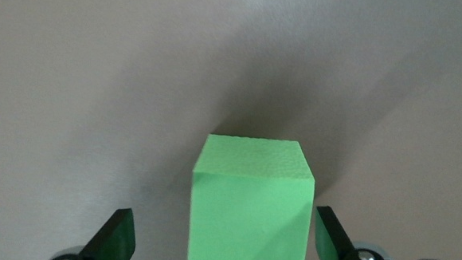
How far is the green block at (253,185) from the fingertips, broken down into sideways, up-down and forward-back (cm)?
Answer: right 1.5 centimetres; up 1.7 centimetres; back 0.5 centimetres
